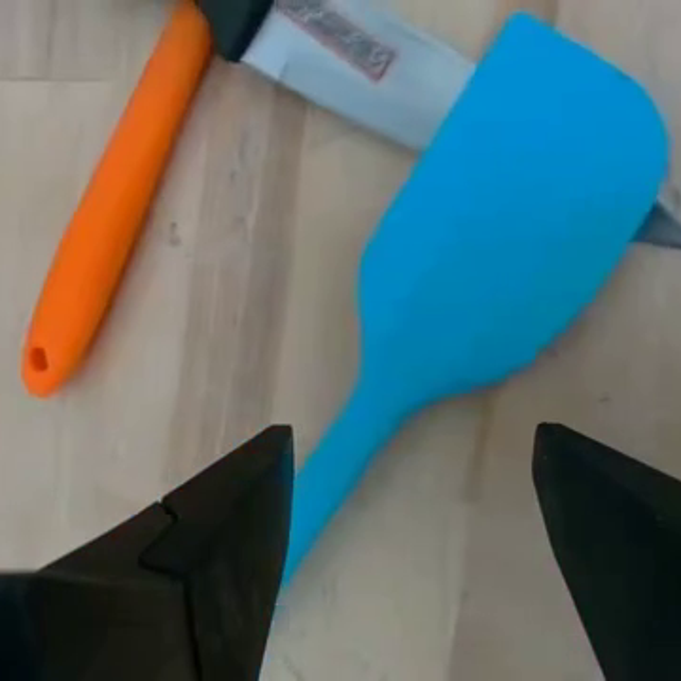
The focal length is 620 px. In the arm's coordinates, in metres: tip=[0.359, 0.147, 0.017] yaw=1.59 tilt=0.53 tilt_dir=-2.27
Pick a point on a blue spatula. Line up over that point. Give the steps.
Blue spatula: at (504, 226)
Where the gripper would land: (437, 436)
Offset right in the picture ≈ 0.015 m
Offset up in the picture ≈ 0.040 m
Picture right, in the arm's axes = (cos(yaw), sin(yaw)) = (cos(1.59), sin(1.59)) = (-0.019, 1.000)
Picture up, in the arm's axes = (-sin(yaw), cos(yaw)) = (-1.000, -0.019)
Move = offset right × picture right + offset up × picture up = 0.015 × (-0.019, 1.000) + 0.040 × (-1.000, -0.019) = (-0.040, 0.014) m
New position = tip + move = (0.359, 0.147) + (-0.040, 0.014) = (0.319, 0.161) m
Distance to move = √((-0.040)² + 0.014²) = 0.042 m
Lined up to begin with (within 0.02 m)? 0.042 ≥ 0.02, so no
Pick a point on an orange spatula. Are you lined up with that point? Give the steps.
Orange spatula: at (114, 190)
Where the gripper would land: (437, 436)
Offset right in the picture ≈ -0.069 m
Offset up in the picture ≈ 0.052 m
Picture right, in the arm's axes = (cos(yaw), sin(yaw)) = (cos(1.59), sin(1.59)) = (-0.019, 1.000)
Picture up, in the arm's axes = (-sin(yaw), cos(yaw)) = (-1.000, -0.019)
Move = offset right × picture right + offset up × picture up = -0.069 × (-0.019, 1.000) + 0.052 × (-1.000, -0.019) = (-0.051, -0.070) m
New position = tip + move = (0.359, 0.147) + (-0.051, -0.070) = (0.308, 0.077) m
Distance to move = √((-0.051)² + (-0.070)²) = 0.087 m
Lined up (within 0.02 m)? 0.087 ≥ 0.02, so no
